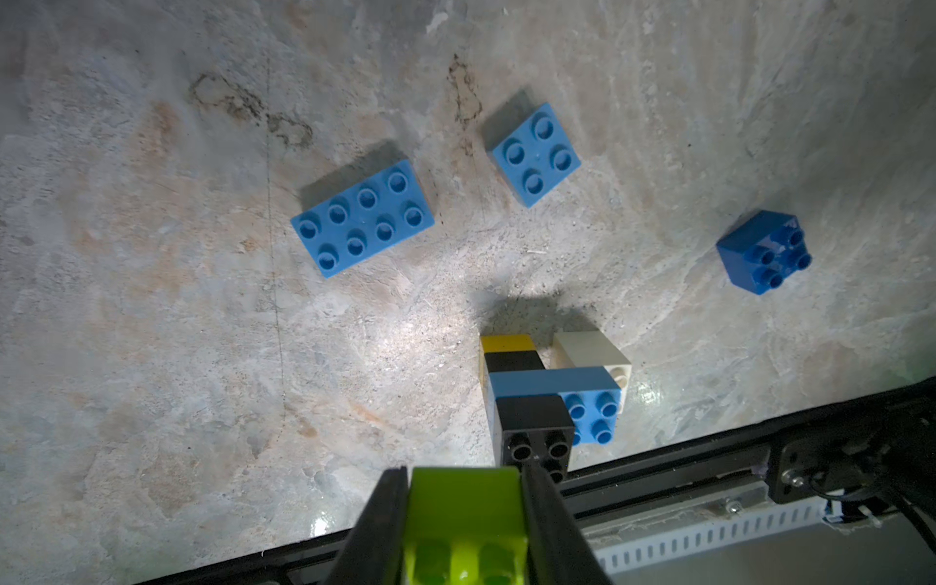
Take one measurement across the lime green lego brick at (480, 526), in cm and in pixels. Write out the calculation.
Actual size ≈ 2.8 cm
Edge pixels: (405, 526), (525, 526)
Size in the image = 525 − 405 = 120 px
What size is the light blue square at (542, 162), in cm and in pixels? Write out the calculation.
Actual size ≈ 3.1 cm
Edge pixels: (515, 130), (559, 182)
Size in the image = √((559 − 515)² + (182 − 130)²) = 68 px
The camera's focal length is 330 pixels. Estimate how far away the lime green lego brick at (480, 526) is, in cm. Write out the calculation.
Depth = focal length × actual size / size in the image = 330 × 2.8 / 120 = 7.7 cm
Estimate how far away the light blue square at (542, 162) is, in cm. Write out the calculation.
Depth = focal length × actual size / size in the image = 330 × 3.1 / 68 = 15.0 cm
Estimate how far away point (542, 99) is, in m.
0.164
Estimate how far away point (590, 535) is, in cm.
27.7
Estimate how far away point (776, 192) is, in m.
0.190
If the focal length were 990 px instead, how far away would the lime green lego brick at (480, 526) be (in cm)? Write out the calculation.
Depth = focal length × actual size / size in the image = 990 × 2.8 / 120 = 23.1 cm
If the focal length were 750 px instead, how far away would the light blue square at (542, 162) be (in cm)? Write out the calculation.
Depth = focal length × actual size / size in the image = 750 × 3.1 / 68 = 34.2 cm
